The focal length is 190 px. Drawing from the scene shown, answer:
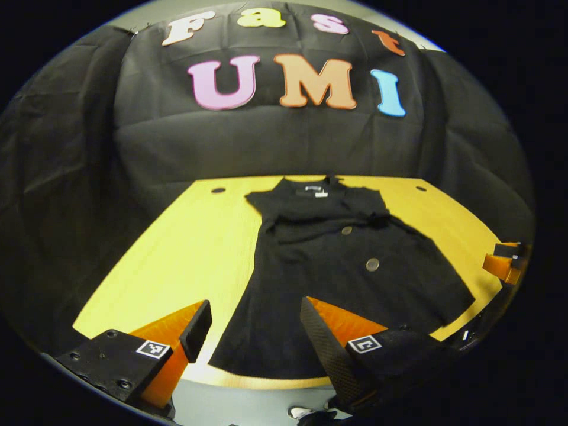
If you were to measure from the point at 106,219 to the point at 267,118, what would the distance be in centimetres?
79.6

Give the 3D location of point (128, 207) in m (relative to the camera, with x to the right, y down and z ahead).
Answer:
(-0.735, -0.034, 0.667)

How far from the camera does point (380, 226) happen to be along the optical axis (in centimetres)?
36.8

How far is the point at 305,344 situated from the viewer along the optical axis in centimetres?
15.6

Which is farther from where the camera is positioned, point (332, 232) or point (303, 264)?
point (332, 232)

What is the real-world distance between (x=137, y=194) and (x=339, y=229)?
87.3 cm

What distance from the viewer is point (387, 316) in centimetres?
18.2

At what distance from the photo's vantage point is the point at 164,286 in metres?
0.219

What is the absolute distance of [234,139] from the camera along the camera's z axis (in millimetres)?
669

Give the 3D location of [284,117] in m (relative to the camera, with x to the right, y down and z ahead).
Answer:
(0.019, -0.426, 0.654)

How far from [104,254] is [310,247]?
726mm

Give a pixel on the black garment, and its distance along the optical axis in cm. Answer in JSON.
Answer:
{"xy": [340, 266], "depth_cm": 27.2}

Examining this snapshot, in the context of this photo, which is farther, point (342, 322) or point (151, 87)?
point (151, 87)

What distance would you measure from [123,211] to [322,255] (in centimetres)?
84.9

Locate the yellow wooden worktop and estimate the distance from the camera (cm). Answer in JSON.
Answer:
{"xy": [180, 248], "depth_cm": 30.7}

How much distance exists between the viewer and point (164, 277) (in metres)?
0.236

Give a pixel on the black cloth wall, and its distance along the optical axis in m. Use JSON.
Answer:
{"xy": [239, 142], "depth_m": 0.676}

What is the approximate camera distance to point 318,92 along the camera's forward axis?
0.609m

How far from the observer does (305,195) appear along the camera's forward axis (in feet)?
1.556

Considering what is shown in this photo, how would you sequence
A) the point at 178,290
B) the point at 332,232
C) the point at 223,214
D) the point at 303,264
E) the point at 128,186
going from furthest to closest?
the point at 128,186 → the point at 223,214 → the point at 332,232 → the point at 303,264 → the point at 178,290
